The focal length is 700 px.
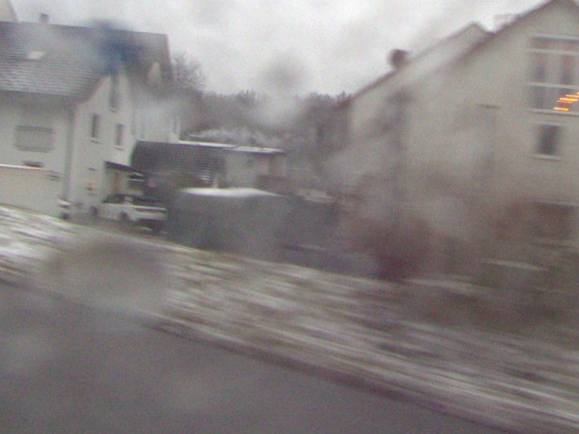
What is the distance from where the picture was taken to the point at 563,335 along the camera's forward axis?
6.46m

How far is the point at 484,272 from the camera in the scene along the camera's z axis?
268 inches

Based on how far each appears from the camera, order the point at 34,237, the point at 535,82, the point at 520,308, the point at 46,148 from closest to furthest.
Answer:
1. the point at 520,308
2. the point at 34,237
3. the point at 535,82
4. the point at 46,148

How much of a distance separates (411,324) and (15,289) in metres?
4.24

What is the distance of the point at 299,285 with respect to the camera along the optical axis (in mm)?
8562

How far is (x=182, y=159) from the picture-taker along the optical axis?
56053mm

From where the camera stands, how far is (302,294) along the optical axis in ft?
26.9

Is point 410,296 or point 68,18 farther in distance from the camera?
point 410,296

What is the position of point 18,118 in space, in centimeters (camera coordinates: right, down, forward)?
(-1276, -451, 3458)

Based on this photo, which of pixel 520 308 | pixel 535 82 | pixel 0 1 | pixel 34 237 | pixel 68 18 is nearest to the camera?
pixel 520 308

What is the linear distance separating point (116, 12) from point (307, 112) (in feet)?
15.8

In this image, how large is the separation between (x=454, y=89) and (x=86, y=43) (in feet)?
66.9

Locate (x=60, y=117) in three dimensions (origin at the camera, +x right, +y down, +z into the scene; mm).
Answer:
(-10803, -4565, 34467)

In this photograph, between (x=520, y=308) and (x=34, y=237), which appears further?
(x=34, y=237)

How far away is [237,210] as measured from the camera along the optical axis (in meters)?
15.2

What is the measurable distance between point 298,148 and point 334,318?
18.1ft

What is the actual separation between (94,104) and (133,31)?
864 millimetres

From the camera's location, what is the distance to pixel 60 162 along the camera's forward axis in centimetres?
3455

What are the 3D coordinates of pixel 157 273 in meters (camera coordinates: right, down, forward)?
(-1.66, 0.69, 9.10)

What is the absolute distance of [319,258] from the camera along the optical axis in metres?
11.0

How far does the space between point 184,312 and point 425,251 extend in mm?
2771

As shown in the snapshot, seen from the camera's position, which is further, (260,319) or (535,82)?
(535,82)

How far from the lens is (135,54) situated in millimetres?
7620
